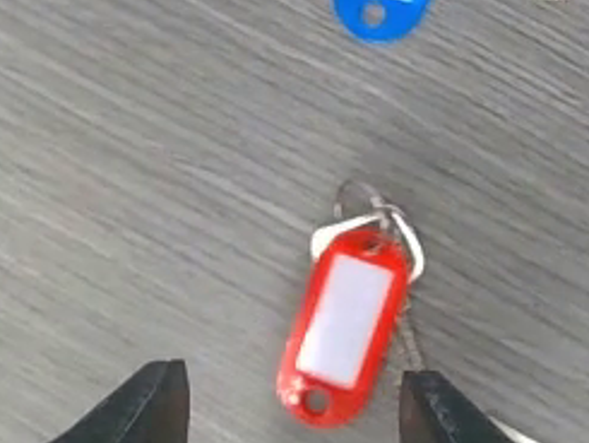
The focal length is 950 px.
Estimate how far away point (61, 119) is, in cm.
23.3
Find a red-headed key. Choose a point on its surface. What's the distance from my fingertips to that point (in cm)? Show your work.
Where the fingertips would meet: at (291, 387), depth: about 14.9 cm
Red-headed key: at (361, 275), depth: about 22.0 cm
Ahead = object depth - fingertip depth = 22.0 - 14.9 = 7.1 cm
Right of the fingertips: about 1.5 cm
Down from the fingertips: about -1.7 cm
Distance = sqrt(ahead^2 + right^2 + down^2) = sqrt(7.1^2 + 1.5^2 + (-1.7)^2) = 7.5 cm
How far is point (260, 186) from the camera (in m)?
0.227
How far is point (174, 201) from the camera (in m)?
0.230
